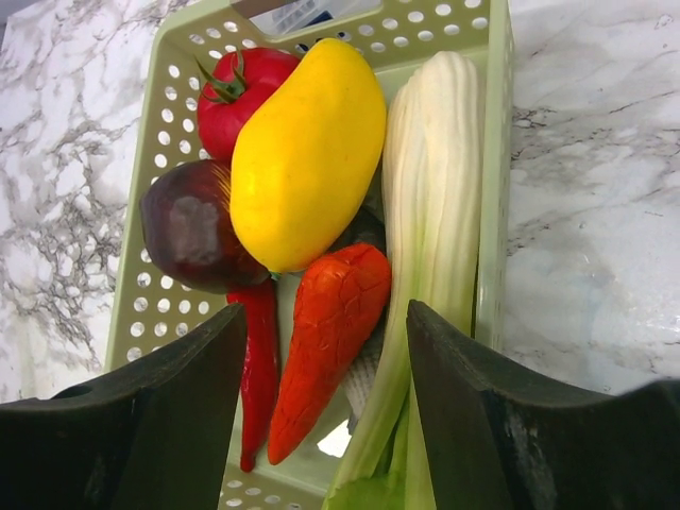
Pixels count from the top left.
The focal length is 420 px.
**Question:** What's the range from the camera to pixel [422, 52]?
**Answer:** approx. 24.2 cm

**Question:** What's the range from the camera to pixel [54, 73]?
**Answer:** approx. 50.5 cm

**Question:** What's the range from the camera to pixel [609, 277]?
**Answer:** approx. 19.3 cm

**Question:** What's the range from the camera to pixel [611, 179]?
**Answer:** approx. 19.9 cm

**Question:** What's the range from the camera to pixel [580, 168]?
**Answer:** approx. 20.6 cm

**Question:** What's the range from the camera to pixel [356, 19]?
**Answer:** approx. 22.4 cm

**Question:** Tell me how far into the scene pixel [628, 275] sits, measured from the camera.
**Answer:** approx. 19.0 cm

